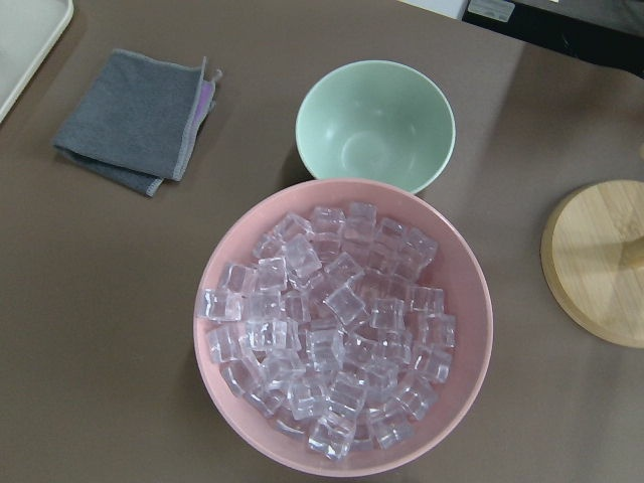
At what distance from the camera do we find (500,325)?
1.309ft

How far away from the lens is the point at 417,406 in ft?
1.064

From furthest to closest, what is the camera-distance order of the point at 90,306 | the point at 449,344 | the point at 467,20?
the point at 467,20, the point at 90,306, the point at 449,344

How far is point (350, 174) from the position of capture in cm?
43.1

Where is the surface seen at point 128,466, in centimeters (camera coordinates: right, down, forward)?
(-15.8, 18.4, 37.7)

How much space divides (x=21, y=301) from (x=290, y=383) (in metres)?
0.268

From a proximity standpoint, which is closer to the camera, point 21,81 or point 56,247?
point 56,247

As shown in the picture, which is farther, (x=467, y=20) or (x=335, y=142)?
(x=467, y=20)

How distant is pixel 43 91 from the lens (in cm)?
48.1

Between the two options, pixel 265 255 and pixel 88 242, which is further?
pixel 88 242

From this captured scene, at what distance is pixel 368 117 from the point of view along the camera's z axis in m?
0.440

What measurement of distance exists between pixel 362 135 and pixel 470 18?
0.798ft

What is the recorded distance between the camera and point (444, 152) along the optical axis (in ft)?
1.284

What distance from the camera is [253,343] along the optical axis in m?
0.330

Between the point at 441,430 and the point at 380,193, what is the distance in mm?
168

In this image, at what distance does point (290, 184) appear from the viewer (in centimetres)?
44.4

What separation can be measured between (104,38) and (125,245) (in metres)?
0.236

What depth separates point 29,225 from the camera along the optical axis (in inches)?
17.29

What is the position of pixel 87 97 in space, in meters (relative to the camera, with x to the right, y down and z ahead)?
(-0.234, -0.142, 0.460)

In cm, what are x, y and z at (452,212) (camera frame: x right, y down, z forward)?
(11.9, -2.5, 43.0)

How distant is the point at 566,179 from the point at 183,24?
0.420 meters

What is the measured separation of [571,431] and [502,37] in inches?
14.89

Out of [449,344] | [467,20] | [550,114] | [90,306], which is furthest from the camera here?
[467,20]
